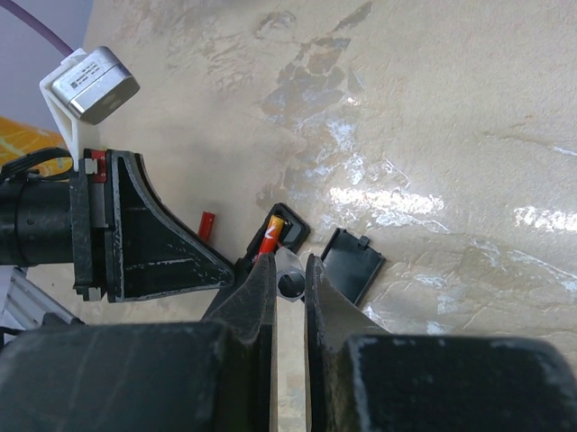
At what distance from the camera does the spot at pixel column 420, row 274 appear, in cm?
Estimated at 20.4 cm.

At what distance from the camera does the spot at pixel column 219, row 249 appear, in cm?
Estimated at 31.1 cm.

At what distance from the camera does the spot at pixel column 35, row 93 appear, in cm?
Estimated at 59.1 cm.

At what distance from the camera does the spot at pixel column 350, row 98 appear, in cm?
Estimated at 25.3 cm.

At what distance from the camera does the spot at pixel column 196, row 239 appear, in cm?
Estimated at 25.4 cm.

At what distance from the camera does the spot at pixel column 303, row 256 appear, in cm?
Estimated at 25.5 cm.

